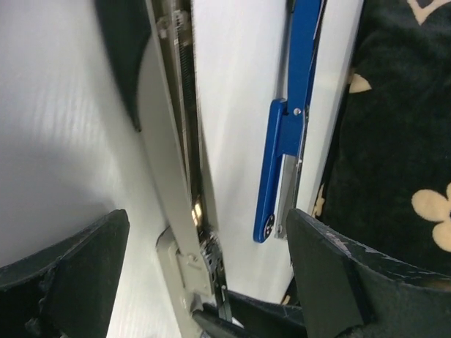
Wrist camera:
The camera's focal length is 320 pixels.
* **range to the blue stapler from gripper tips:** 17 cm
